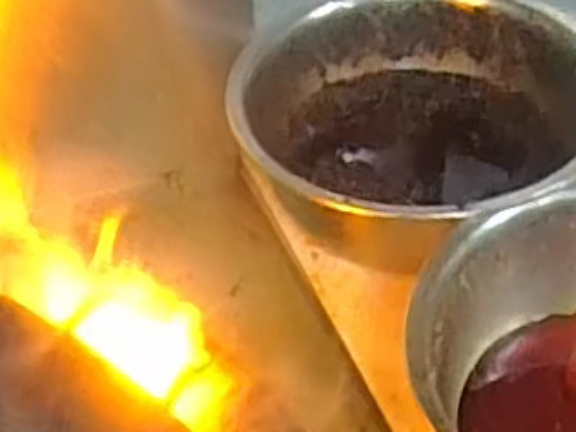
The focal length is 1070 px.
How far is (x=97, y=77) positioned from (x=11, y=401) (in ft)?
1.84

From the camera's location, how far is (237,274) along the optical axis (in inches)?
45.15

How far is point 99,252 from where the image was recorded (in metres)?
0.76

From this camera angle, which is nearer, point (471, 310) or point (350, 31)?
point (471, 310)

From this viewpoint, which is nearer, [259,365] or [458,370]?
[458,370]

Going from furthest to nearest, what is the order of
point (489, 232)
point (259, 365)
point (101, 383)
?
point (259, 365) > point (489, 232) > point (101, 383)

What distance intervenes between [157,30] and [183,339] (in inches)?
21.17

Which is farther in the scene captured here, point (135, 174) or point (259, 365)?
point (135, 174)

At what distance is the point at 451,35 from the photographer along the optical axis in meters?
1.23

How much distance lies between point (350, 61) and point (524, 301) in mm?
398

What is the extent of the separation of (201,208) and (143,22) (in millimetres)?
213

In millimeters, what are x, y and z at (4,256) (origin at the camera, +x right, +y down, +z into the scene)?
(-190, 27, 739)

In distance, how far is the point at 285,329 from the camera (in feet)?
3.60

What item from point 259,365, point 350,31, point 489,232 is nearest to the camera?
point 489,232

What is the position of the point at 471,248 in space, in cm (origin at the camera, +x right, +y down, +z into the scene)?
(15.5, 2.8, 90.3)

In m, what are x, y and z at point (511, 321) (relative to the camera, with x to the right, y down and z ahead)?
(0.201, 0.095, 0.957)

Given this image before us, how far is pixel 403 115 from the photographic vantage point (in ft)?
4.02

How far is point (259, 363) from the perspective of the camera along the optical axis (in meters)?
1.08

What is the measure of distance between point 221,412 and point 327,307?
31.8cm

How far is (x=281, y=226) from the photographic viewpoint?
112.4cm

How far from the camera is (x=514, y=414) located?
0.94 metres

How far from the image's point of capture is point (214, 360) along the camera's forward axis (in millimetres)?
761

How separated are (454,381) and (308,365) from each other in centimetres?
19.8
